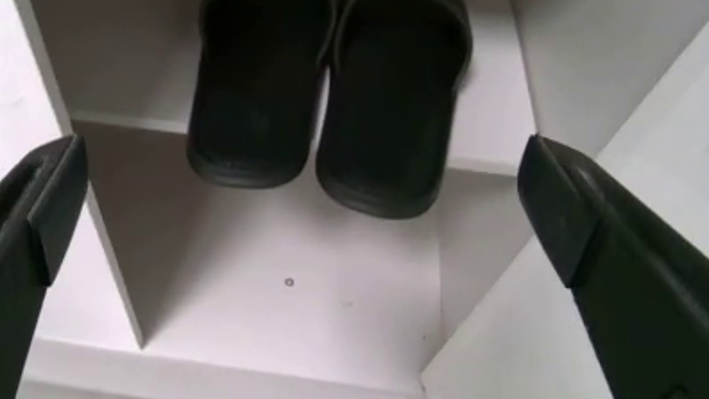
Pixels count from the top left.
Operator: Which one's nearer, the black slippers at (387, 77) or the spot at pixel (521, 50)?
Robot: black slippers at (387, 77)
